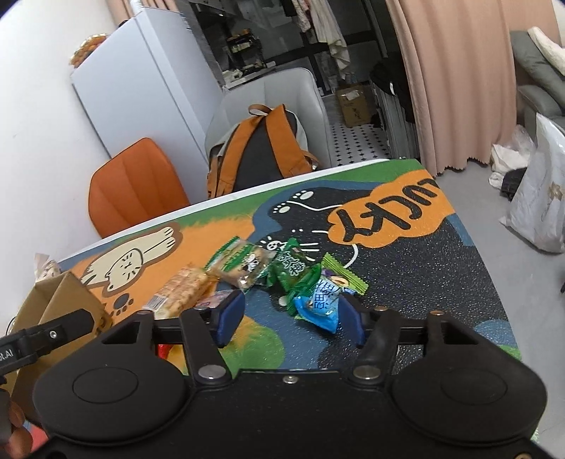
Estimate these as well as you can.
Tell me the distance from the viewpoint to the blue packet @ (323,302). 0.194 m
